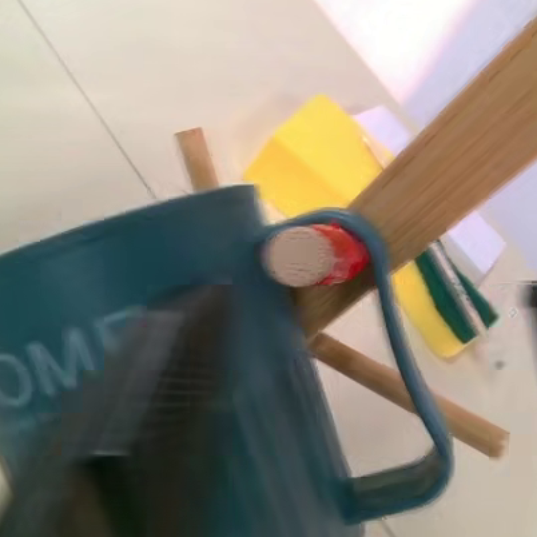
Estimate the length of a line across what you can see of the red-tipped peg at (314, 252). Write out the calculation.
True size ≈ 1.3 cm
Edges: (312, 223), (317, 285)
Size in the image = √((317 - 312)² + (285 - 223)²) = 62 px
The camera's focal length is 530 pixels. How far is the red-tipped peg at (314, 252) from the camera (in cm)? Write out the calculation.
Depth = focal length × true size / size in the image = 530 × 1.3 / 62 = 11.1 cm
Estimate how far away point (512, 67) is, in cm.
10.7
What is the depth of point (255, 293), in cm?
11.4
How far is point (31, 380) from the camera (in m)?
0.097
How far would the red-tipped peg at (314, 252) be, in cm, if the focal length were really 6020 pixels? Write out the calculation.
Depth = focal length × true size / size in the image = 6020 × 1.3 / 62 = 126.2 cm
